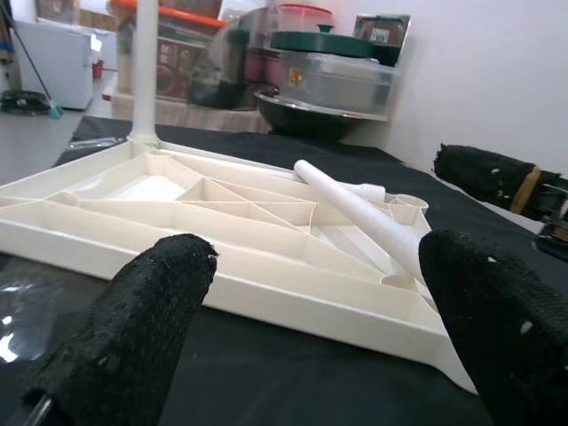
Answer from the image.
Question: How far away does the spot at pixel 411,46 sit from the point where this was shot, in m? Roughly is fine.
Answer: 1.06 m

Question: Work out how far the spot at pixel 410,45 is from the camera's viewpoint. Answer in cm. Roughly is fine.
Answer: 106 cm

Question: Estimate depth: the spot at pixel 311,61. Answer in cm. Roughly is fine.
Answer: 103 cm

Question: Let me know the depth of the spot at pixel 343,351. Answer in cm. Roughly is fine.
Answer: 32 cm

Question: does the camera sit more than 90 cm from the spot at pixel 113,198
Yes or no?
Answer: No

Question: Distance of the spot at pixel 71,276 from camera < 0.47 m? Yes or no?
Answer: Yes

